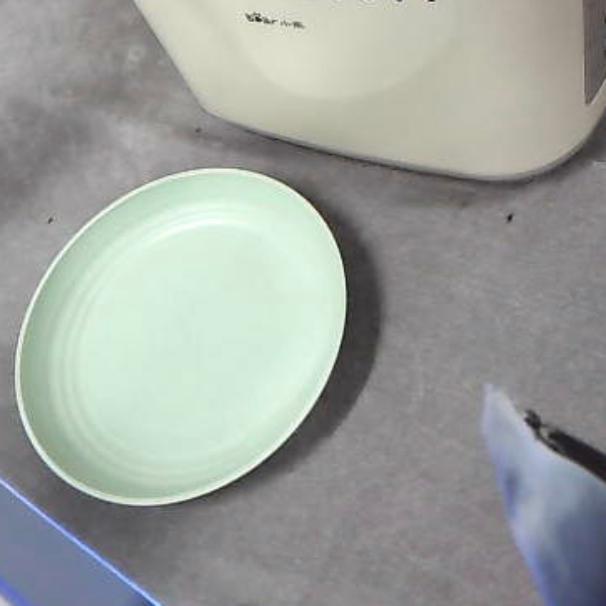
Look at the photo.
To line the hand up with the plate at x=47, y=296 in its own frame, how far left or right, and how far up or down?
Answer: 11.3 centimeters to the left and 10.4 centimeters down
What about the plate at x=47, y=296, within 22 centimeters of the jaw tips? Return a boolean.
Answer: False
